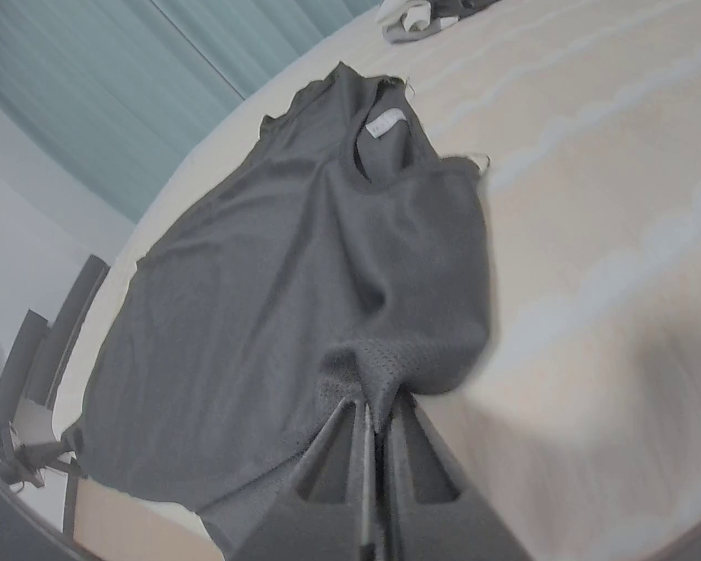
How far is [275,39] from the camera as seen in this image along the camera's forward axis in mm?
1167

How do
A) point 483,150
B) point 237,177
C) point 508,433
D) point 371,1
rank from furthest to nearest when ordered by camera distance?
point 371,1 > point 237,177 > point 483,150 > point 508,433

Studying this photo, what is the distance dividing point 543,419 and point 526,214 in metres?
0.080

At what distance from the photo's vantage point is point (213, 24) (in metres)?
1.072

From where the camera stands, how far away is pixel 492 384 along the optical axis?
0.088m

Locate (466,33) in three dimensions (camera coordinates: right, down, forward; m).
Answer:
(0.126, -0.271, 0.230)

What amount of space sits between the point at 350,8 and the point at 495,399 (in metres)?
1.682

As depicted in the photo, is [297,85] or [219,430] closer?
[219,430]

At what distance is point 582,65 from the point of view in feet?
0.379

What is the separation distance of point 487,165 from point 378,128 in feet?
0.334

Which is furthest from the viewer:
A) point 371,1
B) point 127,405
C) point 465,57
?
point 371,1

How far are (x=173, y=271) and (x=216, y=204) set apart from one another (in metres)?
0.101

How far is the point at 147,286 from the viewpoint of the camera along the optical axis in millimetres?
371

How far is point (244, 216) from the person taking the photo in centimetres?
26.4

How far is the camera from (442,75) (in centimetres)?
20.8

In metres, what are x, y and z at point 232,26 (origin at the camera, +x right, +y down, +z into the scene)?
(-0.652, -1.297, 1.093)

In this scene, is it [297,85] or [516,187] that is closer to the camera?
[516,187]

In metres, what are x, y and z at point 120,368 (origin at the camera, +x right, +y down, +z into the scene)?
(-0.284, 0.116, 0.297)

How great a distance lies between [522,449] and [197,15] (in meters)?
1.914

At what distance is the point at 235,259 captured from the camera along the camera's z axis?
232mm

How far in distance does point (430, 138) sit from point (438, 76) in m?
0.095

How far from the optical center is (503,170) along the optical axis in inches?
4.89

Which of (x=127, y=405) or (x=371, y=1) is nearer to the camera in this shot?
(x=127, y=405)
